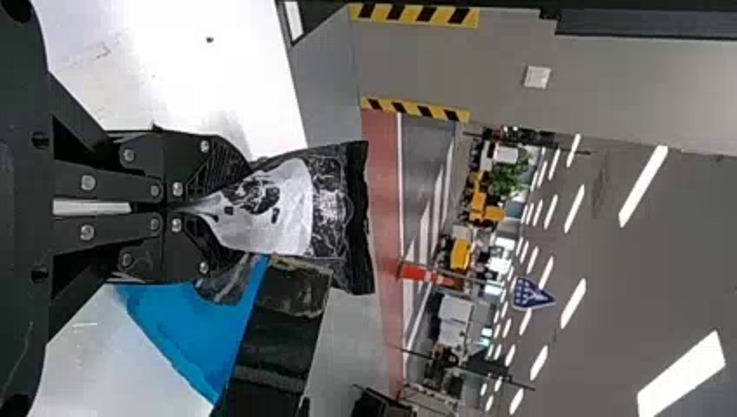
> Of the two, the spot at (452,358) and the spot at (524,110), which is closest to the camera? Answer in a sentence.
When the spot at (452,358) and the spot at (524,110) are compared by distance to the camera, the closer is the spot at (524,110).
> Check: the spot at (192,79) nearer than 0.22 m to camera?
Nope
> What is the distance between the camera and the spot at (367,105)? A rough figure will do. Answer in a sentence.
The spot at (367,105) has a depth from the camera of 2.7 m.
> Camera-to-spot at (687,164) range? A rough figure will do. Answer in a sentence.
From the viewpoint of this photo, the spot at (687,164) is 3.6 m away.
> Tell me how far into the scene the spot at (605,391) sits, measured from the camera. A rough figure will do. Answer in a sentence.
The distance between the camera and the spot at (605,391) comes out to 3.8 m.
